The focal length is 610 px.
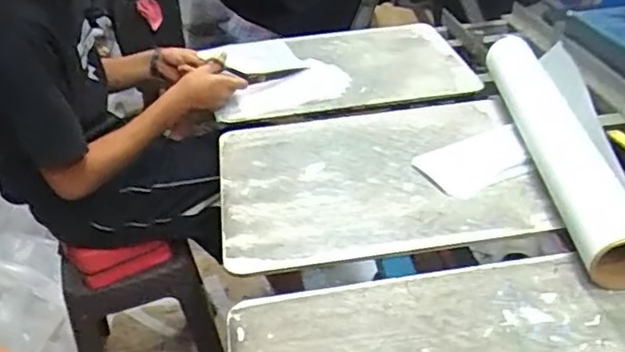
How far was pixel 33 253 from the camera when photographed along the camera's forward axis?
184.7 cm

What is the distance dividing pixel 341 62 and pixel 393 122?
12.48 inches

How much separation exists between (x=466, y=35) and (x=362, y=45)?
25.3 cm

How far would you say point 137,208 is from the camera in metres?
1.230

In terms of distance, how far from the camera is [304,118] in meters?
1.185

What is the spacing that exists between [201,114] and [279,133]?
18.9 cm

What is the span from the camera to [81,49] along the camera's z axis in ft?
3.780

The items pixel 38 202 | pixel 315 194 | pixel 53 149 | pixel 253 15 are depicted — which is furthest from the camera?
pixel 253 15

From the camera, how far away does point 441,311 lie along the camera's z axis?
745 mm

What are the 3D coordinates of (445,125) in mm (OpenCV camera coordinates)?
(246, -94, 1124)

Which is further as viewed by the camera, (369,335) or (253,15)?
(253,15)

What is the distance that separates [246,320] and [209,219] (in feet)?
2.109

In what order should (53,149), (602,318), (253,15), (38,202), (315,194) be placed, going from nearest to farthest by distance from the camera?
(602,318), (315,194), (53,149), (38,202), (253,15)

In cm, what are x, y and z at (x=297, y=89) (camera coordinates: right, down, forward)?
(-3.2, -18.8, 132.2)

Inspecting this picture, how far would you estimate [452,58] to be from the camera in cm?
140.8

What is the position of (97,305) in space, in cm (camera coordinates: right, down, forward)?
(-49.4, 29.7, 140.2)

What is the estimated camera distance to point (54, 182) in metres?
1.105

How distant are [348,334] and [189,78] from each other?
0.686m

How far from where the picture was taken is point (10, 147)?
1.108 metres

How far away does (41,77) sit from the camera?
101.5cm

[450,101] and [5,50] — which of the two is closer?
[5,50]

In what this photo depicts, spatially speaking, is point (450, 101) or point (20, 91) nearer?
point (20, 91)

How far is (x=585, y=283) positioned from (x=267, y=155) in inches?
21.80
